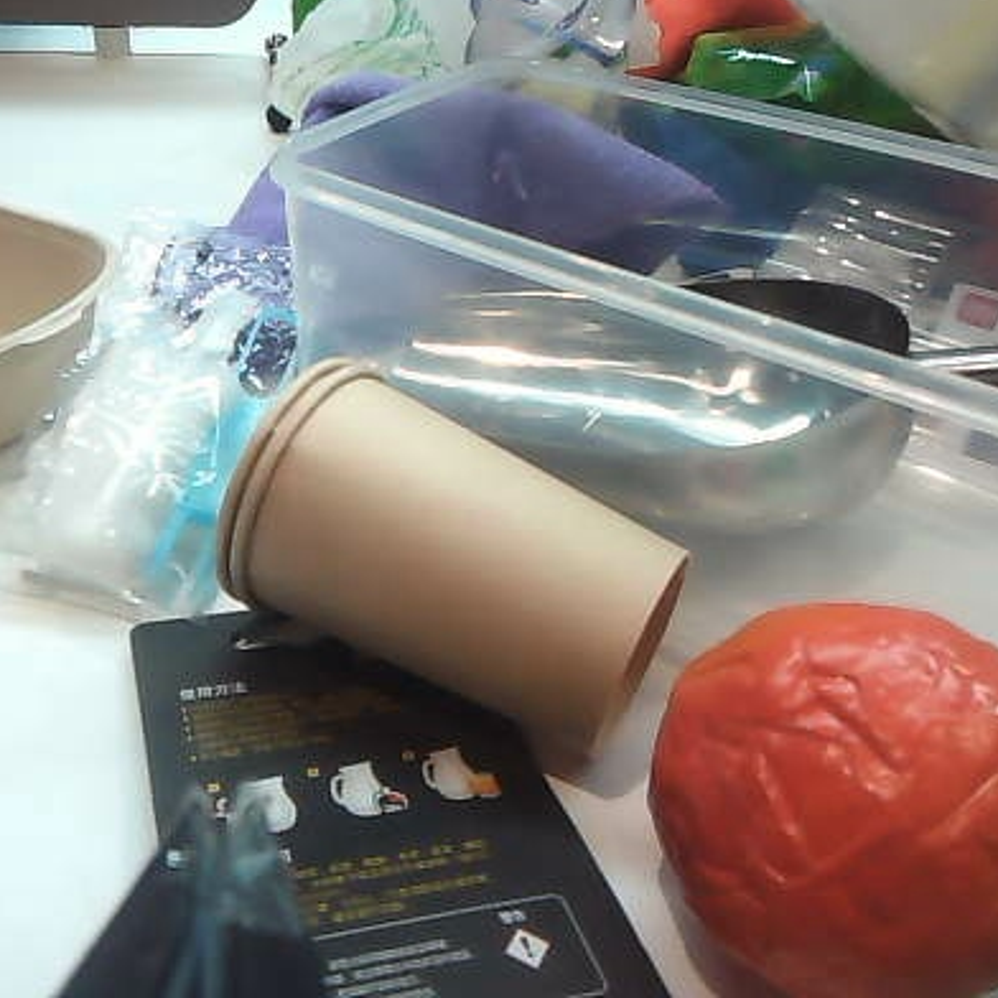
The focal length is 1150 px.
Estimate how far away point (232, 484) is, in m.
0.27
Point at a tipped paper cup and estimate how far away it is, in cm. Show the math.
Location: (459, 551)
Edges: (412, 671), (527, 464)
Size in pixels = √((527 − 412)² + (671 − 464)²) = 237 px
Physical size ≈ 5.7 cm
Distance = focal length × physical size / size in pixels = 1150 × 5.7 / 237 = 27.7 cm
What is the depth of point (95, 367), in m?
0.37
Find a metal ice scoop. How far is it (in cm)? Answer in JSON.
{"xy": [653, 400], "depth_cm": 28.5}
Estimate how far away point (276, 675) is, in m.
0.29
